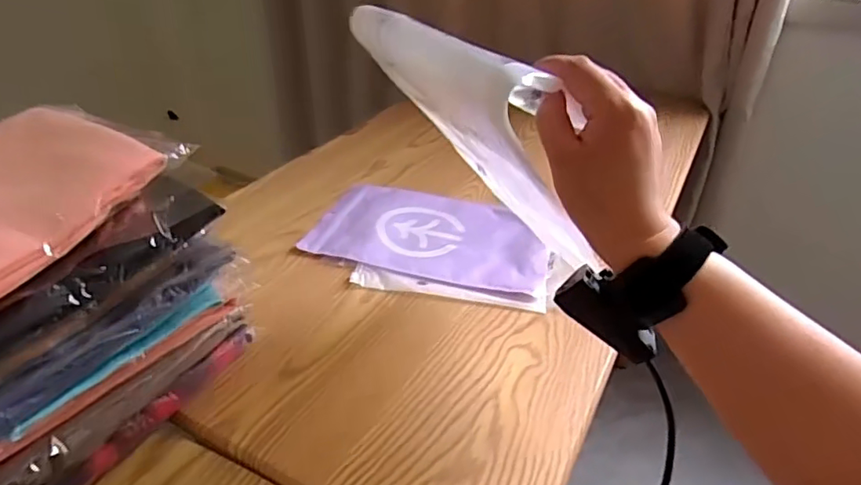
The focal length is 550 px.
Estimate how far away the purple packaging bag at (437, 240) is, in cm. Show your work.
Edges: (296, 243), (545, 289)
Physical span: about 34.7 cm
Span in pixels = sqrt((545 - 296)^2 + (289 - 243)^2) = 253 px
Depth = focal length * physical span / span in pixels = 550 * 34.7 / 253 = 75.4 cm
